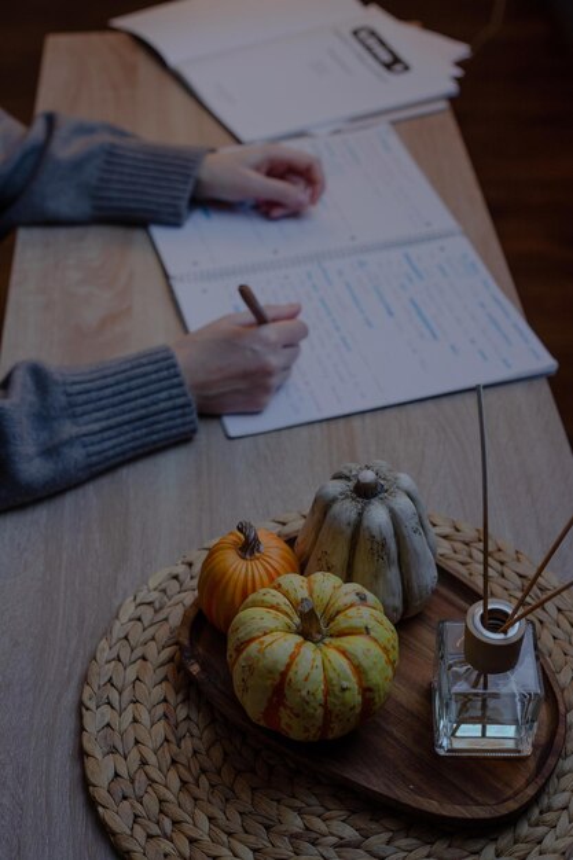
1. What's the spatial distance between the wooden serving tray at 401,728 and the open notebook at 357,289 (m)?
0.516
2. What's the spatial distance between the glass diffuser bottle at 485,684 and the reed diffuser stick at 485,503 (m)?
0.120
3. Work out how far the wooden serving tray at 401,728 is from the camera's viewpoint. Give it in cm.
119.8
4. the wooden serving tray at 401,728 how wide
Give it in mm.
153
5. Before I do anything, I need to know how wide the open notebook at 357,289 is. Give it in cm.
25.9
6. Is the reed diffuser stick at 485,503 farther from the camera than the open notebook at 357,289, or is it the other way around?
open notebook
